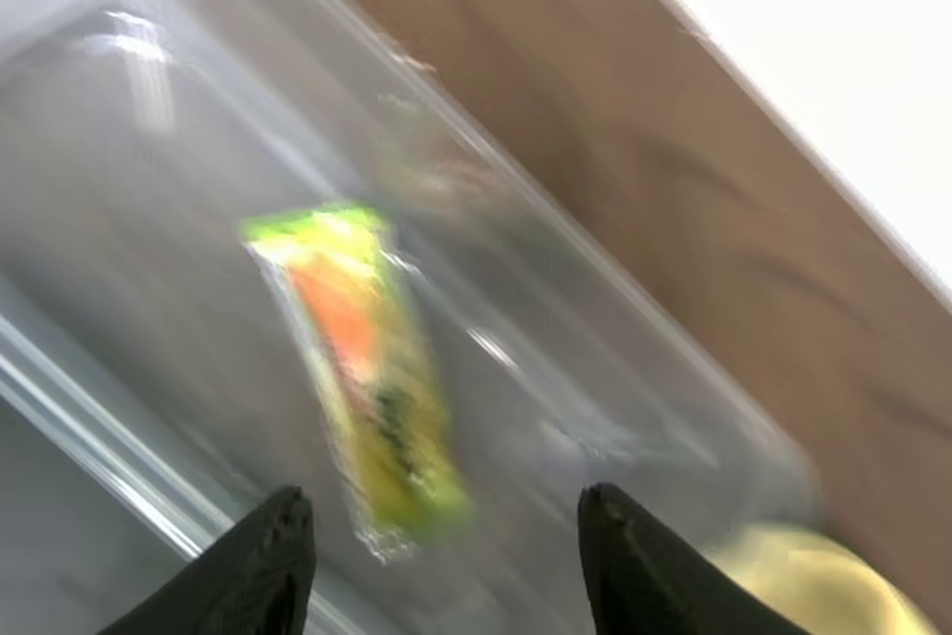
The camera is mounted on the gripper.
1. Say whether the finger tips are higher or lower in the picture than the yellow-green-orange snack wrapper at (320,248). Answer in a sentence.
The finger tips are lower in the picture.
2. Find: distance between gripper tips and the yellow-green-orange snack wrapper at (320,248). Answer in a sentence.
The yellow-green-orange snack wrapper at (320,248) is 6.7 inches away.
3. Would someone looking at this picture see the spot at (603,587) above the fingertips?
No.
